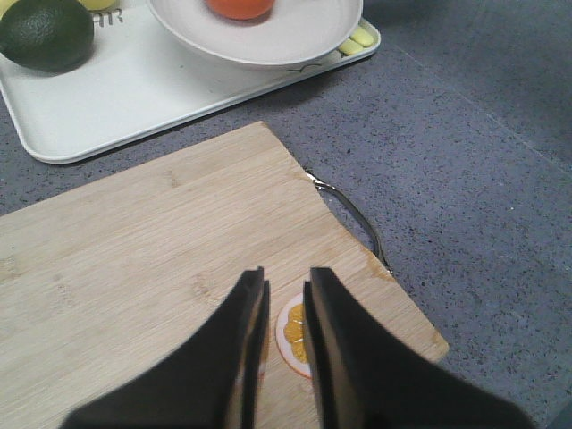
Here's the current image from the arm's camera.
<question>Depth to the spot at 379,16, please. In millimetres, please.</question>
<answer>547 millimetres.</answer>
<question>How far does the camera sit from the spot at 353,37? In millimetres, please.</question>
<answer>499 millimetres.</answer>
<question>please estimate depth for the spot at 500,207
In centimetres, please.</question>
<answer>37.5 centimetres.</answer>
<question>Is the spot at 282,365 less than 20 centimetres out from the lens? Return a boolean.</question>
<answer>False</answer>
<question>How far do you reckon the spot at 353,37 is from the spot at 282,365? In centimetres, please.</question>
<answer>37.3 centimetres.</answer>
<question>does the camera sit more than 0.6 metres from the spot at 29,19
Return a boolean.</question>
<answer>False</answer>
